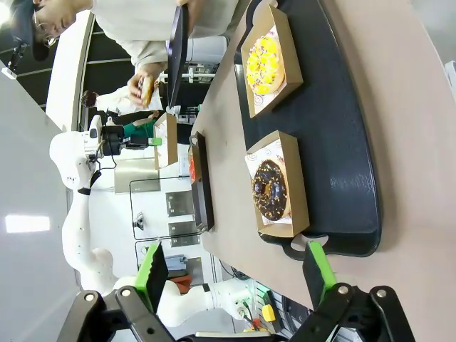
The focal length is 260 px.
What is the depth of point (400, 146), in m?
0.196
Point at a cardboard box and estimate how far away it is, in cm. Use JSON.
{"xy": [269, 17], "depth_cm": 33.3}
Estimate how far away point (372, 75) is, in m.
0.215
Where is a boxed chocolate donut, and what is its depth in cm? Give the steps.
Pixel: (273, 159)
Edge pixels: (268, 134), (286, 236)
Apparent span = √((286 − 268)² + (236 − 134)²) = 104 px
True span ≈ 14.6 cm
Distance = focal length × true span ÷ apparent span = 260 × 14.6 ÷ 104 = 36.5 cm
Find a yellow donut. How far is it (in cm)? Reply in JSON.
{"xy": [265, 64], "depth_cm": 35.1}
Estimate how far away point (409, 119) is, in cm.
18.3
